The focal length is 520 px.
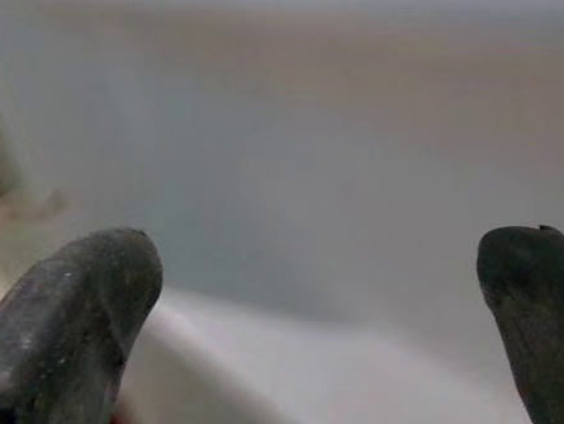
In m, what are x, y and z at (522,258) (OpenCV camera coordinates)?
(0.040, 0.008, 0.085)

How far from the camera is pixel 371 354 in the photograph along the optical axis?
274 millimetres

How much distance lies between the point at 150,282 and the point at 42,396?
0.032 metres

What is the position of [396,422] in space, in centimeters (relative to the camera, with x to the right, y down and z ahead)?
(5.4, 10.0, 24.2)

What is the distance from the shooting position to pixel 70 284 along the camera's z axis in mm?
70

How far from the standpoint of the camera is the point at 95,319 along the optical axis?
7.2cm

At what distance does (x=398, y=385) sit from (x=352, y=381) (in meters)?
0.025

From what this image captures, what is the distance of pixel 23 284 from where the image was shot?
7.1 centimetres

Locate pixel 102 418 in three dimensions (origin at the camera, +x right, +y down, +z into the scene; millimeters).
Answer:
(-27, 30, 75)

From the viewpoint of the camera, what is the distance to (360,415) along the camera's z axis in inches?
9.89

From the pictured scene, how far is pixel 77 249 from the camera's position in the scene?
0.253 feet

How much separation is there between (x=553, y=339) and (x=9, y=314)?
0.077 m

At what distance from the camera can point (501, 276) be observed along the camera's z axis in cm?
9.2

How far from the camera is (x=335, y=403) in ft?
0.856

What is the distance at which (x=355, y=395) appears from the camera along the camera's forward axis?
260 mm
